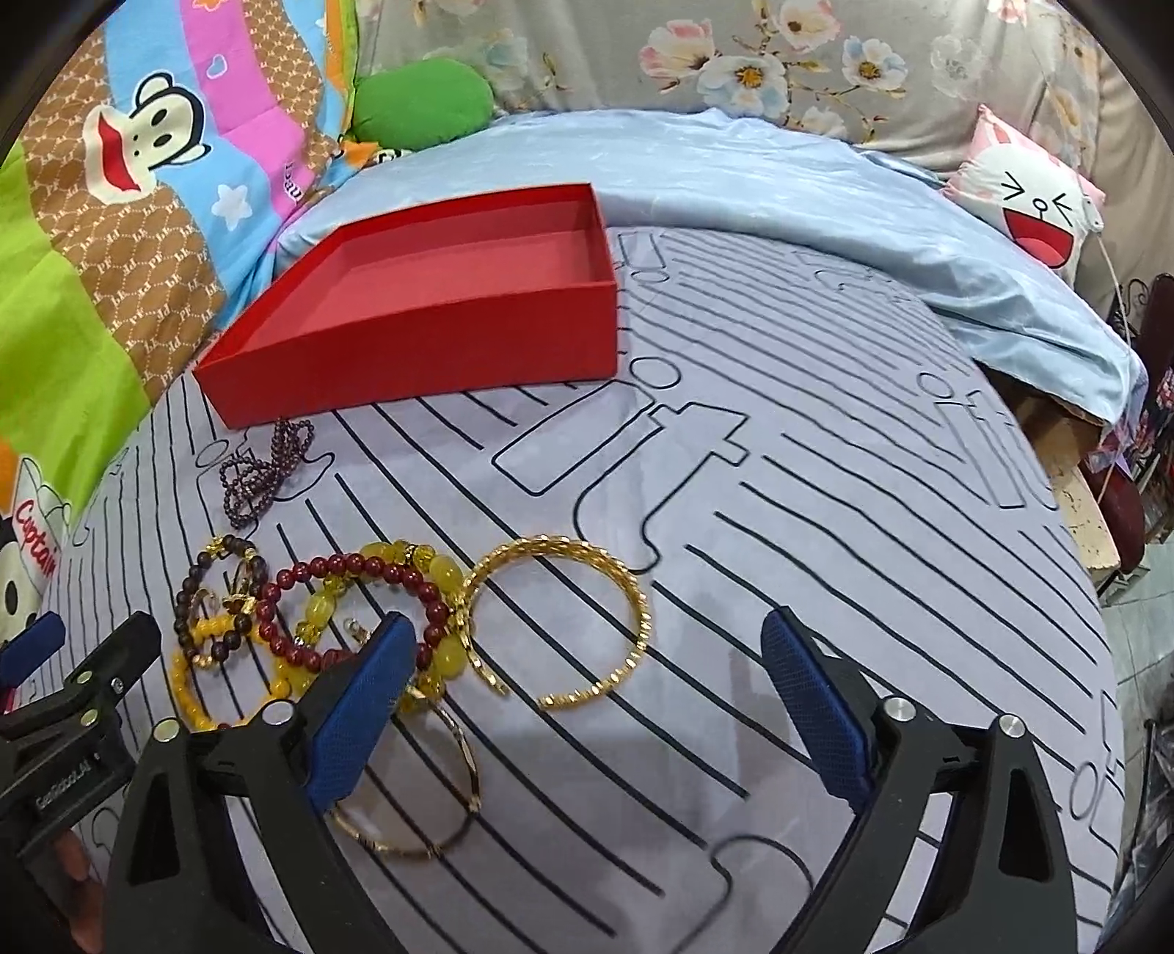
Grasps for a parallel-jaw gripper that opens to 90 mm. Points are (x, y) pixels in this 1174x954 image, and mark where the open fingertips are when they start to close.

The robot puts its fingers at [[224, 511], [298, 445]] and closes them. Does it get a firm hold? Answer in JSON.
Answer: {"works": false, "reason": "finger_hits_object"}

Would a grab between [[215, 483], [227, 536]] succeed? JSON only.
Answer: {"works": false, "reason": "slips"}

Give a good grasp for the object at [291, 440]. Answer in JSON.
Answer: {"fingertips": [[248, 456], [275, 503]]}

